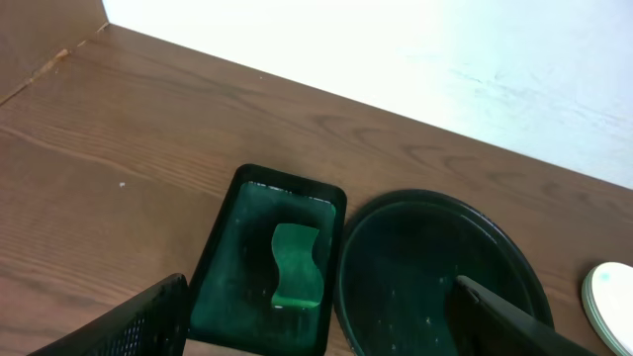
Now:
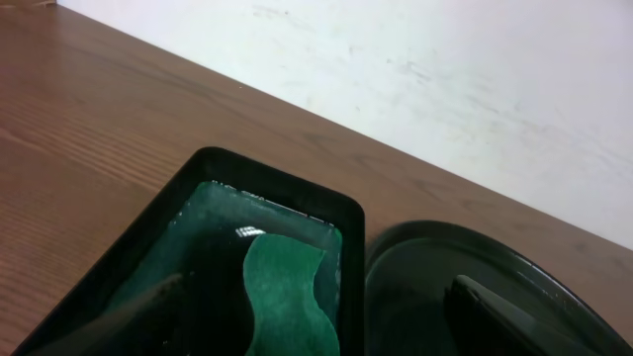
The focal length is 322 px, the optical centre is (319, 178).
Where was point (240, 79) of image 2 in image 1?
[260, 68]
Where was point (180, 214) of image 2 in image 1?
[233, 210]
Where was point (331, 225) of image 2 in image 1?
[329, 203]
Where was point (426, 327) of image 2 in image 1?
[385, 267]
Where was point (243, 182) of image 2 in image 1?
[269, 181]
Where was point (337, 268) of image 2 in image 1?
[330, 235]
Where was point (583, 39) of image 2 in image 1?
[557, 16]
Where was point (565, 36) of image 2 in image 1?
[539, 15]
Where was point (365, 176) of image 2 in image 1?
[361, 151]
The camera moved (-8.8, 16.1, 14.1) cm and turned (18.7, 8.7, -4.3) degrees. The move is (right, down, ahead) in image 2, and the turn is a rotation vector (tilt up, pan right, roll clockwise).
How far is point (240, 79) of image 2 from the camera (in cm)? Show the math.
Same point in image 1: (260, 68)
Lens distortion: small
Without the rotation = (260, 68) rotated by (-18.7, -8.7, 4.3) degrees = (217, 169)
Disparity in y = 169 − 79 = 90 px
Pixels from centre = 169 − 178 = -9 px
Depth = (focal length × move down − pixels from centre × move ahead) / disparity = (322 × 16.1 − (-9) × 14.1) / 90 = (5184.2 − (-126.9)) / 90 = 5311.1 / 90 = 59.0 cm
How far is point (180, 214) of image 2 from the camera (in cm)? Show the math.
Same point in image 1: (233, 210)
Lens distortion: small
Without the rotation = (233, 210) rotated by (-18.7, -8.7, 4.3) degrees = (160, 320)
Disparity in y = 320 − 214 = 106 px
Pixels from centre = 320 − 178 = 142 px
Depth = (focal length × move down − pixels from centre × move ahead) / disparity = (322 × 16.1 − 142 × 14.1) / 106 = (5184.2 − 2002.2) / 106 = 3182 / 106 = 30.0 cm
